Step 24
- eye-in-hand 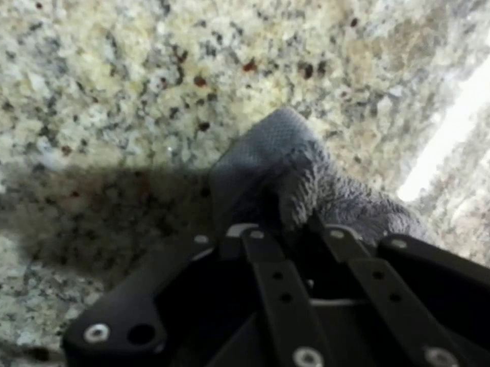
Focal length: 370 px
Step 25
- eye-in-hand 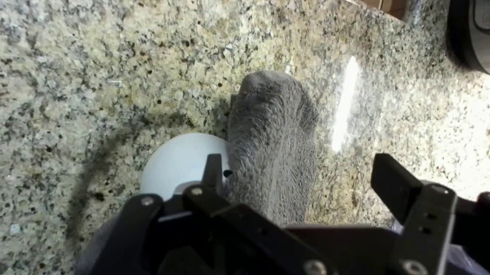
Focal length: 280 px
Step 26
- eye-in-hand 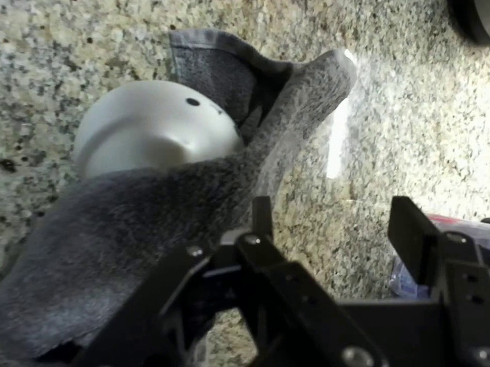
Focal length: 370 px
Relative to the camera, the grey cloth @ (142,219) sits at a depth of 21.9 cm.
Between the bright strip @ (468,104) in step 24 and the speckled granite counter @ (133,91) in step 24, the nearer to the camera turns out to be the speckled granite counter.
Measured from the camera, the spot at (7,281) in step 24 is 15.9 cm away.
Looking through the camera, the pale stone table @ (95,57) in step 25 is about 28.3 cm away.
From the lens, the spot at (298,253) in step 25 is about 7.3 cm away.
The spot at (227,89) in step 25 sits 34.7 cm from the camera.
